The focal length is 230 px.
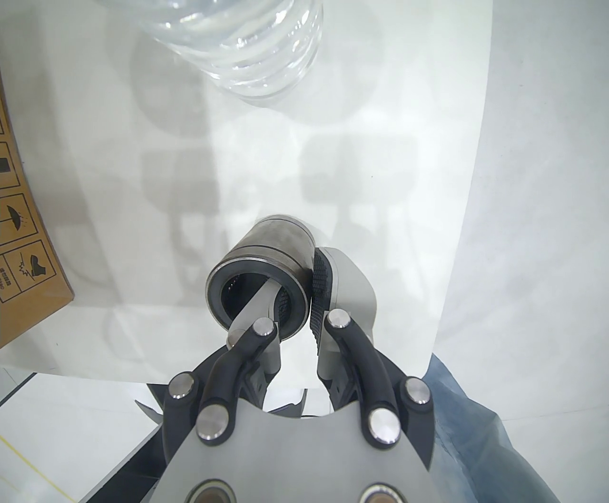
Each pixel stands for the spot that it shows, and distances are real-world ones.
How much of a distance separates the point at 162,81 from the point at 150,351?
246 millimetres

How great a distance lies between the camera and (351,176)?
0.526ft

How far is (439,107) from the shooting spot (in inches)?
5.46

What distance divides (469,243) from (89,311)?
951mm

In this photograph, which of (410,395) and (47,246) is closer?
(410,395)

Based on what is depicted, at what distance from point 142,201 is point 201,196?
0.156 ft

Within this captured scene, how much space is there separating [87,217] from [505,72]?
0.99m

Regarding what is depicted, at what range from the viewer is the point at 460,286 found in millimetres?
807

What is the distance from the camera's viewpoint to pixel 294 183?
0.16 m

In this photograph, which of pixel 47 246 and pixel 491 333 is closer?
pixel 47 246

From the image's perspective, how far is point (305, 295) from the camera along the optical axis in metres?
0.11

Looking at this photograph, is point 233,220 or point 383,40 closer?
point 383,40

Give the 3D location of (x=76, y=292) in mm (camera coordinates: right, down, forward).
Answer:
(-213, 36, 214)

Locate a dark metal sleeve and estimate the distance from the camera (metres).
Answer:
(267, 266), 0.104 metres

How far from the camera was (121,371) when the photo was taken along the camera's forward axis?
0.26 m

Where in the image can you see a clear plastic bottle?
(252, 52)

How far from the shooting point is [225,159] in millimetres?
159

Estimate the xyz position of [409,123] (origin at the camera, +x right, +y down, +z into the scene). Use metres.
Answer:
(0.073, -0.085, 0.144)

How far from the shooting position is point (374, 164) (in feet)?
0.51
